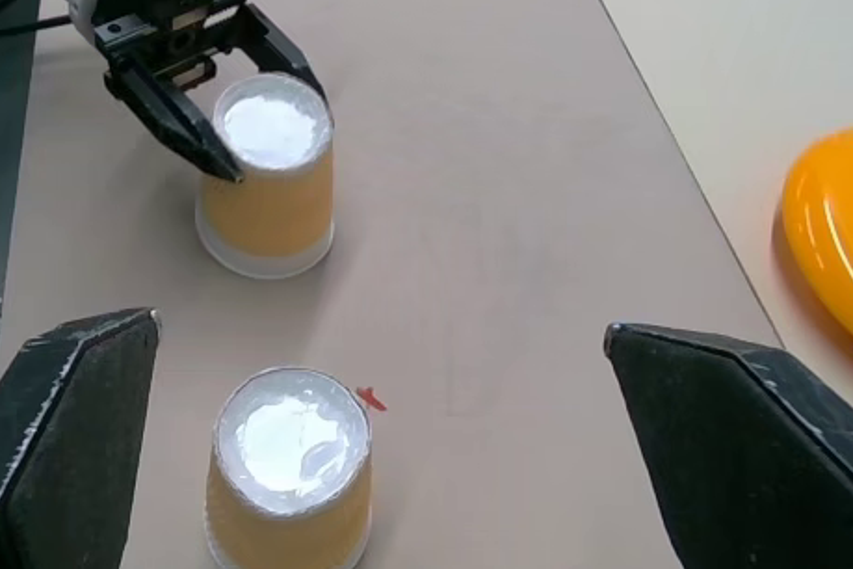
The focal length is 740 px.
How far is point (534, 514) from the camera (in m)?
0.317
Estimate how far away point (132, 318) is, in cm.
9.1
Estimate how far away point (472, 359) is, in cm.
35.9
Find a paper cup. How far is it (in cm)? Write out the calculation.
Pixel: (266, 227)
Opposite edges: (265, 75), (265, 277)
Size in pixels = 277 − 75 = 202 px
Physical size ≈ 9.8 cm
Depth = focal length × physical size / size in pixels = 740 × 9.8 / 202 = 35.9 cm
